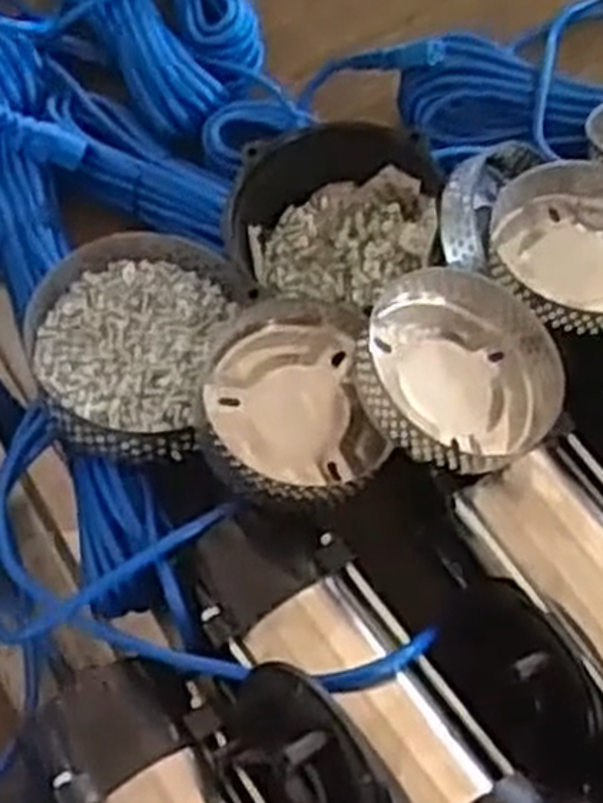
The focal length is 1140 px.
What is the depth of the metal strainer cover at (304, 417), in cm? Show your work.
Endpoints: (292, 296), (292, 512)
Physical size ≈ 11.3 cm
Size in pixels = 512 − 296 = 216 px
Depth = focal length × physical size / size in pixels = 1140 × 11.3 / 216 = 59.6 cm
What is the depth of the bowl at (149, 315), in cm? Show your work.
Endpoints: (137, 230), (137, 463)
Physical size ≈ 13.6 cm
Size in pixels = 463 − 230 = 233 px
Depth = focal length × physical size / size in pixels = 1140 × 13.6 / 233 = 66.5 cm
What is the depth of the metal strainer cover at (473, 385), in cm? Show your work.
Endpoints: (354, 371), (565, 371)
Physical size ≈ 11.0 cm
Size in pixels = 565 − 354 = 211 px
Depth = focal length × physical size / size in pixels = 1140 × 11.0 / 211 = 59.4 cm
